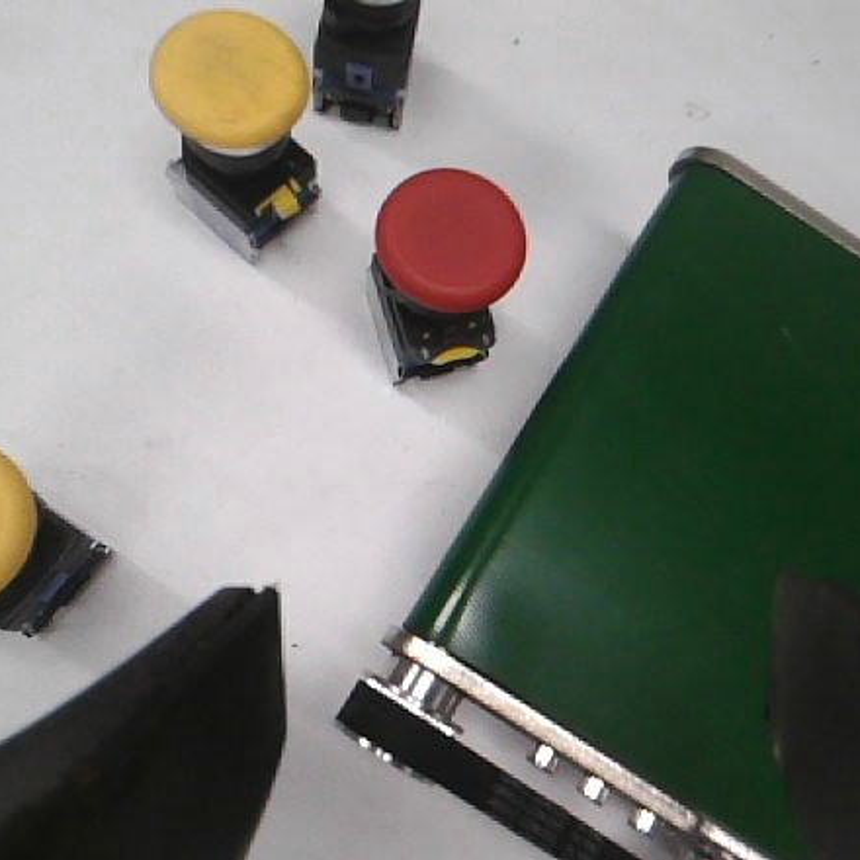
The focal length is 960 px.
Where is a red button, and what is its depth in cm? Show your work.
Position in the image: (450, 233)
Opposite edges: (376, 240), (524, 240)
Span in the image = 524 − 376 = 148 px
Actual span ≈ 3.7 cm
Depth = focal length × actual span ÷ span in the image = 960 × 3.7 ÷ 148 = 24.0 cm
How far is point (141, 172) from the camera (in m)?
0.30
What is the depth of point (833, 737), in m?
0.10
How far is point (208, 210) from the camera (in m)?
0.29
